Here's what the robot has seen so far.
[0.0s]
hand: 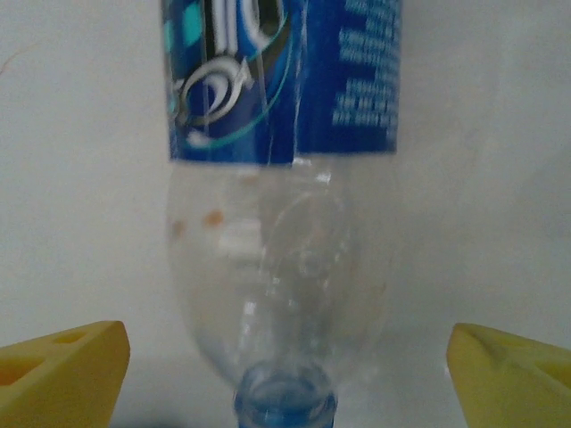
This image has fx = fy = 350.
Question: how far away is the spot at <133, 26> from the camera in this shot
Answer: It's 13 centimeters away.

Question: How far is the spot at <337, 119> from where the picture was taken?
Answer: The camera is 7 centimeters from the spot at <337, 119>.

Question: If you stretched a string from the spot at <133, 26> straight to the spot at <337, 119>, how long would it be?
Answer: About 10 centimeters.

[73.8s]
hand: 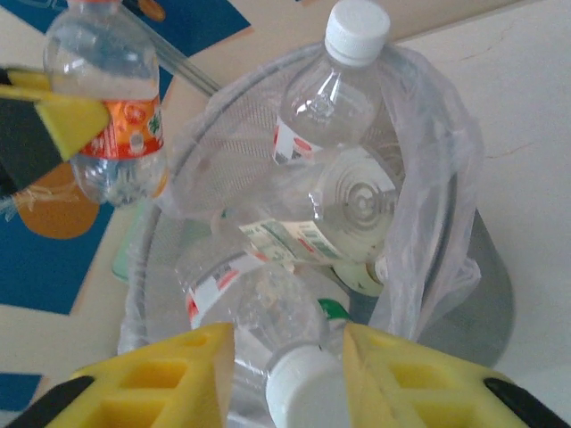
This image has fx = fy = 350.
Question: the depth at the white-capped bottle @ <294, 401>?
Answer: About 11 centimeters from the camera.

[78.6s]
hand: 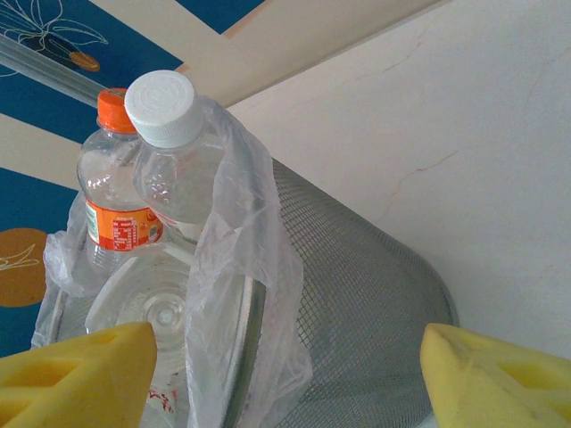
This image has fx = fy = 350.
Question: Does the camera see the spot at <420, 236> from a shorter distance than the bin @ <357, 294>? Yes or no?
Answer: No.

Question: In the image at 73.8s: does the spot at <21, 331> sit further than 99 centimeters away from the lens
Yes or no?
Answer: No.

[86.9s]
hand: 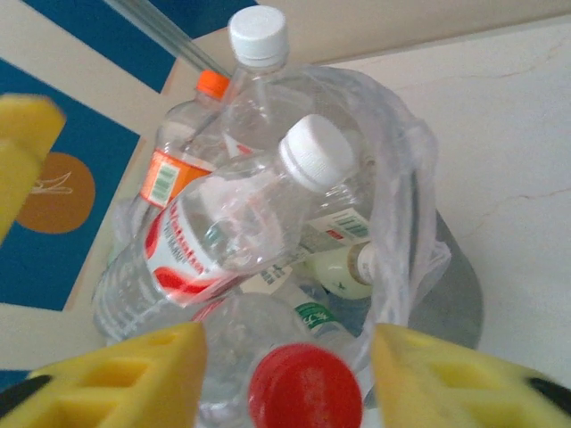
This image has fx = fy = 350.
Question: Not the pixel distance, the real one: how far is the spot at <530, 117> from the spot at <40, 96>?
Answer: About 79 centimeters, straight-line.

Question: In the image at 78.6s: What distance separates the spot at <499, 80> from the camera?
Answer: Somewhere near 37 centimeters.

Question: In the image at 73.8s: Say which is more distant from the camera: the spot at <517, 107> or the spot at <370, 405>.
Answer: That would be the spot at <517, 107>.

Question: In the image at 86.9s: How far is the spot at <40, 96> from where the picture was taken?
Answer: Its depth is about 65 centimeters.

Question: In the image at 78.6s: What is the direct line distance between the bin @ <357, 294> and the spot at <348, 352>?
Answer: ~3 centimeters

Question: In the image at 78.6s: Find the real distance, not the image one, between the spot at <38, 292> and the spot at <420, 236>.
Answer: About 76 centimeters apart.

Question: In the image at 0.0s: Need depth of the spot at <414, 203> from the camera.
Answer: Somewhere near 12 centimeters.

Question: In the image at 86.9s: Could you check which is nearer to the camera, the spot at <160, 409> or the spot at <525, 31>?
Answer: The spot at <160, 409>, by the look of it.

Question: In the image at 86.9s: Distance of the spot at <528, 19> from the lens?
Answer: Approximately 46 centimeters.

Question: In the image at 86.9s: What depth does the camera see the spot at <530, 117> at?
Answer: Approximately 41 centimeters.

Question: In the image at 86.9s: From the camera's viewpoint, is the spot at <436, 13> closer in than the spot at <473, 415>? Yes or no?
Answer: No.

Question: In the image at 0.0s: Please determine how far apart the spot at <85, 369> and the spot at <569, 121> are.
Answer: I'd say 15 centimeters.

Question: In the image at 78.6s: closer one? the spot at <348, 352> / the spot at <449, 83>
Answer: The spot at <348, 352> is in front.

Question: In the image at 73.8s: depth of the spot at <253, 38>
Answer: 74 centimeters, roughly.

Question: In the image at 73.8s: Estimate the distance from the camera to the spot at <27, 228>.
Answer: Its depth is about 69 centimeters.

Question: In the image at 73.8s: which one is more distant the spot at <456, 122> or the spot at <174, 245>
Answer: The more distant is the spot at <174, 245>.

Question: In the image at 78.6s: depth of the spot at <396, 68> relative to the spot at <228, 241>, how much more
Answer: 36 centimeters more distance.

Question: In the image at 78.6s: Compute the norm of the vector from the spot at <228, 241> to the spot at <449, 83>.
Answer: Best guess: 40 centimeters.

